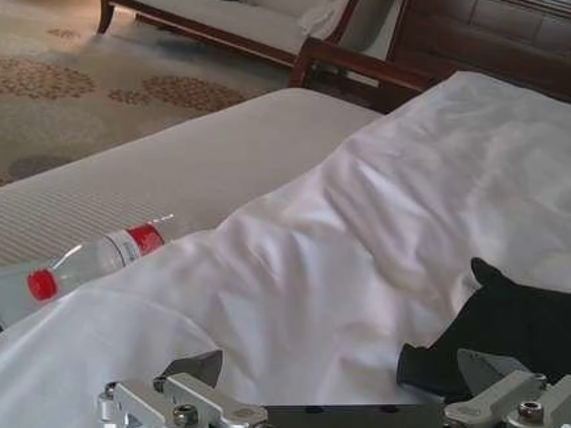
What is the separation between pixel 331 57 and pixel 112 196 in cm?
106.4

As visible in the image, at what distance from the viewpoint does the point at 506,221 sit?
0.60 m

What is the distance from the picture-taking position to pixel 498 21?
2.72 meters

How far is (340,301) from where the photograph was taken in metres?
0.42

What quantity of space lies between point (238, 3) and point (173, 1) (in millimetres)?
407

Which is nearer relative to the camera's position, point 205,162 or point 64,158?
point 205,162

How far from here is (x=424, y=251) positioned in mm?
512

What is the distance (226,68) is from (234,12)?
384 mm

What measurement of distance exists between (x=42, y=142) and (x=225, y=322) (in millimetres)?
1821

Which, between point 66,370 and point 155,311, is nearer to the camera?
point 66,370

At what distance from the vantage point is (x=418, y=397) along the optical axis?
0.34 meters

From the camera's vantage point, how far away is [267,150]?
3.749ft

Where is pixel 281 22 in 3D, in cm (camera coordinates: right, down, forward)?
(-2.0, -112.4, 311.2)

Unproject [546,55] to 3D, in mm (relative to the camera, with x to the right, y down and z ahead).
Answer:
(1365, -827, 2667)

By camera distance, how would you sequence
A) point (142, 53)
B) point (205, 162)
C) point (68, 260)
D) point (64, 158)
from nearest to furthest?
point (68, 260) → point (205, 162) → point (64, 158) → point (142, 53)

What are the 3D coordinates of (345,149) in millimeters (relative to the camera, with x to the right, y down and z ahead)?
(91, -97, 780)

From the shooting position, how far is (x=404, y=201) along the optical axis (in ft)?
1.95

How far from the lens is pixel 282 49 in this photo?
295.0cm

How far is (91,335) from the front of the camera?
0.30m

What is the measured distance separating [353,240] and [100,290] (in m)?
0.24

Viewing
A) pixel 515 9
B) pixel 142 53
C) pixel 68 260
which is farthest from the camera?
pixel 142 53

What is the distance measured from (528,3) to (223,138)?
87.28 inches

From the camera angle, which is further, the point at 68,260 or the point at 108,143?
the point at 108,143
